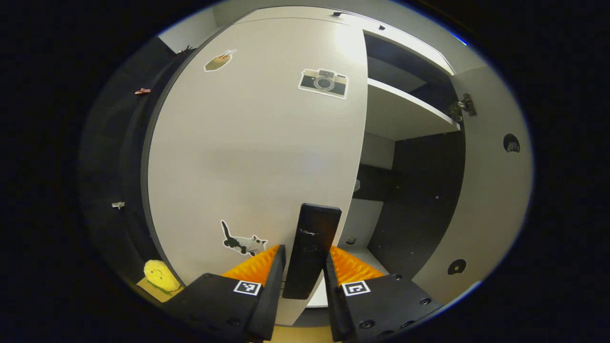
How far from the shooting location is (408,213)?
315mm

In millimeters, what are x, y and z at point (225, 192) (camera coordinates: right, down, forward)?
(-77, 21, 134)

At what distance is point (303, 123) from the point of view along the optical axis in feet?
0.44

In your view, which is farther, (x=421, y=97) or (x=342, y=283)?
(x=421, y=97)

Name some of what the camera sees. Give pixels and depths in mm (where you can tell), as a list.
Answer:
- white shelves [404, 109]: 207 mm
- toy [159, 275]

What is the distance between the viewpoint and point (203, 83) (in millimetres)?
120

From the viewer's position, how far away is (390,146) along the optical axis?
417mm

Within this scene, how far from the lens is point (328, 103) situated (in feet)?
0.44

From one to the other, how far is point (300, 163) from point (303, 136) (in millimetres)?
27

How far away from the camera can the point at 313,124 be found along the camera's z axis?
134 millimetres

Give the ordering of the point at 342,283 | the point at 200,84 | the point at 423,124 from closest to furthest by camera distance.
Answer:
1. the point at 342,283
2. the point at 200,84
3. the point at 423,124

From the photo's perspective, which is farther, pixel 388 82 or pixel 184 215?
pixel 388 82

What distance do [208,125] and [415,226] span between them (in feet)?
1.45

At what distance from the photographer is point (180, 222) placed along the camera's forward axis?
0.13m

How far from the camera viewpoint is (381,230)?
41.4 cm

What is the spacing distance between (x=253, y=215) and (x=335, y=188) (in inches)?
3.33

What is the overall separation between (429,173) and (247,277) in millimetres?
385

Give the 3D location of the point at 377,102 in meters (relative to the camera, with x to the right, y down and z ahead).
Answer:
(0.126, -0.141, 0.213)
